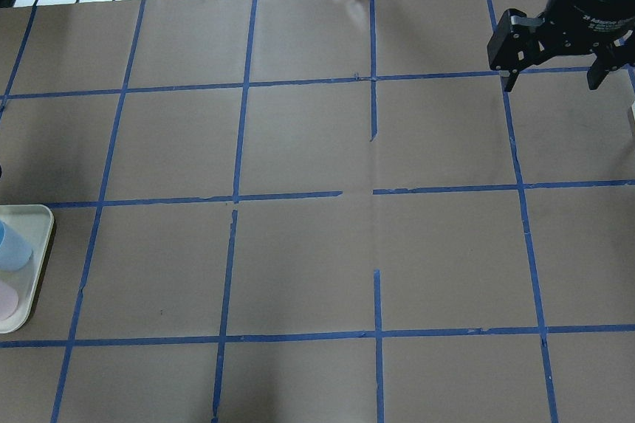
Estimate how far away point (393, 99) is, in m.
0.957
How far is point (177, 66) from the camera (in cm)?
102.6
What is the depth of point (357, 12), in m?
1.048
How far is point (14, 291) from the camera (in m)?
0.815
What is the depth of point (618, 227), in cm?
83.5
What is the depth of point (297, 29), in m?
1.043
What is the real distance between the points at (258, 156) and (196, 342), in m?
0.333
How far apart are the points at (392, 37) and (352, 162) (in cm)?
29.2
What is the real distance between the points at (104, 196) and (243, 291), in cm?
31.6
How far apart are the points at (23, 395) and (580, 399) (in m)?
0.818
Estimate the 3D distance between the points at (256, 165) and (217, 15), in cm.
37.7
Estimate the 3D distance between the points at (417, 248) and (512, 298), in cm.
16.6
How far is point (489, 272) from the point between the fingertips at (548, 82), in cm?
35.1
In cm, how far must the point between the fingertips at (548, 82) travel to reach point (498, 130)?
36.1
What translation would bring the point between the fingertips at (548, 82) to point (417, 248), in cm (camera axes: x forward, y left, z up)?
27.5, 11.5, -20.6
